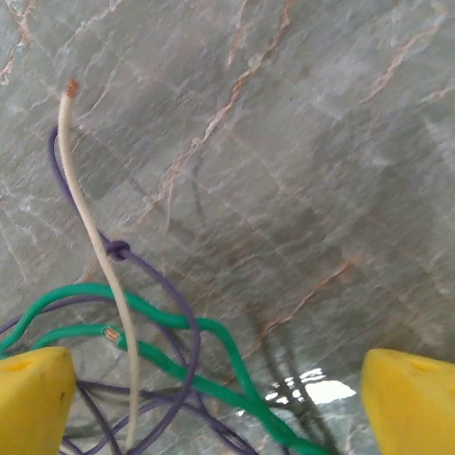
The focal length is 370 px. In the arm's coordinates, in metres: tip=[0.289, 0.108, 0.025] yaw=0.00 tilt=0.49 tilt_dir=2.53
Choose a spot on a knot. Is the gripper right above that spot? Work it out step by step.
Knot: at (117, 248)
Spot straight below the gripper: (232, 346)
Offset right in the image: about -0.038 m
Offset up in the image: about 0.024 m
Image right, in the arm's axes = (cos(yaw), sin(yaw)) = (cos(0.00), sin(0.00)) = (1.000, 0.000)
Image up, in the arm's axes = (-sin(yaw), cos(yaw)) = (0.000, 1.000)
Move = offset right * image right + offset up * image up = -0.038 * (1.000, 0.000) + 0.024 * (0.000, 1.000) = (-0.038, 0.024) m
Target = tip + move = (0.289, 0.108) + (-0.038, 0.024) = (0.251, 0.132) m
Distance to move = sqrt((-0.038)^2 + 0.024^2) = 0.045 m
Lined up (within 0.02 m)? 0.045 >= 0.02, so no
